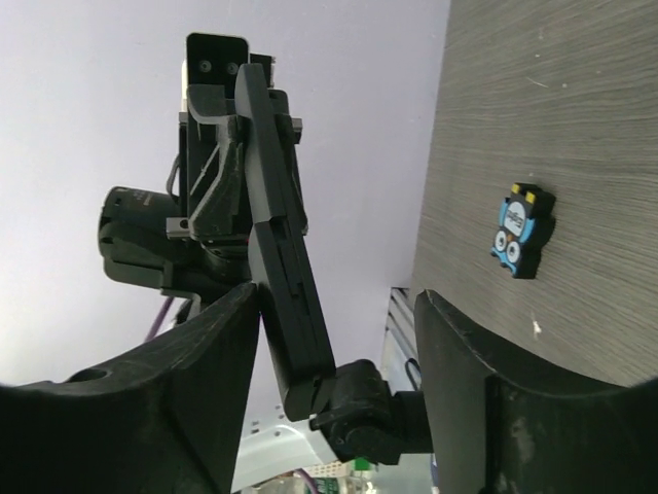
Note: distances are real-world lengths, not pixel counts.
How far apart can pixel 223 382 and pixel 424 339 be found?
2.36 inches

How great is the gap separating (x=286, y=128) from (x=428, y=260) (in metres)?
0.46

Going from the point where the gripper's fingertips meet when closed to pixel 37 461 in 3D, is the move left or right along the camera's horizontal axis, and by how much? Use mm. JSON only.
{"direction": "left", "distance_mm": 34}

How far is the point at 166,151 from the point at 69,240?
0.20 meters

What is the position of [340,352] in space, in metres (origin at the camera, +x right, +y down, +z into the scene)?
(0.021, 0.183, 0.771)

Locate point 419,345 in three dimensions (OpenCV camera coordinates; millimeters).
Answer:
(30, 32, 143)

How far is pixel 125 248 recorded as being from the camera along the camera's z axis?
0.32 metres

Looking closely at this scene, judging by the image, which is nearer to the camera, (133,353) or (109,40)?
(133,353)

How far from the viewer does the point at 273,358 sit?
0.13m

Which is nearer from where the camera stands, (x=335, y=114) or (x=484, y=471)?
(x=484, y=471)

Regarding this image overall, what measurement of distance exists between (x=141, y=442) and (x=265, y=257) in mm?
80

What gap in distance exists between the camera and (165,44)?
61.9 cm

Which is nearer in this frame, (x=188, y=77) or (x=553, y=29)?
(x=188, y=77)

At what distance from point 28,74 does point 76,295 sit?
1.054 ft

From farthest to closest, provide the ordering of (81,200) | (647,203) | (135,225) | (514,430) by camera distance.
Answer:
(81,200) → (135,225) → (647,203) → (514,430)

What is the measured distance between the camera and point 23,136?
63.2cm

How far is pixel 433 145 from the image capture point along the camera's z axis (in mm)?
612

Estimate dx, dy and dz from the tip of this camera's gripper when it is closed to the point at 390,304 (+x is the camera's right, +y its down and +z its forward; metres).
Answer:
(0.102, 0.080, 0.606)

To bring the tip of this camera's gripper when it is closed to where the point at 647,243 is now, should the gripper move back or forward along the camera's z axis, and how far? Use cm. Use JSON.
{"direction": "forward", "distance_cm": 9.7}

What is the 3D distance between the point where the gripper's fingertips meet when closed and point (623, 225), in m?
0.21

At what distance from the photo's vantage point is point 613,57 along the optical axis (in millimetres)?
282

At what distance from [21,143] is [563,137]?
68.3cm

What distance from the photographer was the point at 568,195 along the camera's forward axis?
1.047 feet

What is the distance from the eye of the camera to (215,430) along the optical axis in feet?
0.33

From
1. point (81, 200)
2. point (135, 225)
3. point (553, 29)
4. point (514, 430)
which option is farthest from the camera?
point (81, 200)

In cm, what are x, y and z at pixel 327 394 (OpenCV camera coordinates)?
(0.0, 4.2, 12.7)

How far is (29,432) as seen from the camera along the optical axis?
47mm
